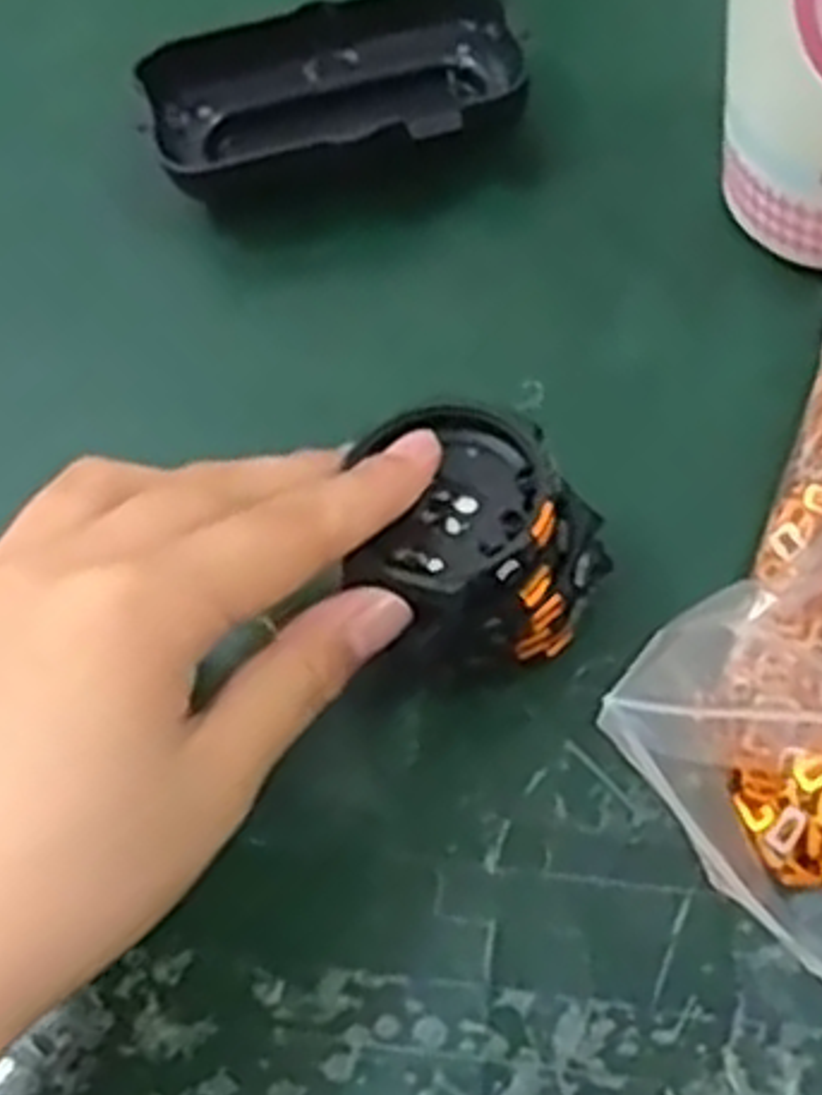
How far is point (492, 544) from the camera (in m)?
0.31
